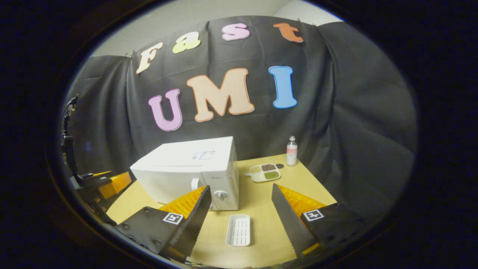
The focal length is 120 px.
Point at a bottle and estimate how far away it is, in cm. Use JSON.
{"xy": [292, 151], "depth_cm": 60.3}
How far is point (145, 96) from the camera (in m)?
0.622
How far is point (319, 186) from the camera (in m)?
0.405
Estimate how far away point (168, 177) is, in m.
0.331
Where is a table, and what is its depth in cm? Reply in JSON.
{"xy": [257, 201], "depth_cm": 42.0}
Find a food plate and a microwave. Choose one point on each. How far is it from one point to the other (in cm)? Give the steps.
Food plate: at (266, 172), depth ≈ 60.6 cm
Microwave: at (186, 172), depth ≈ 32.1 cm
Offset across the image ≈ 31.7 cm
Depth offset = 60.6 - 32.1 = 28.5 cm
Total distance = √(offset across the image² + depth offset²) = √(31.7² + 28.5²) = 42.6 cm
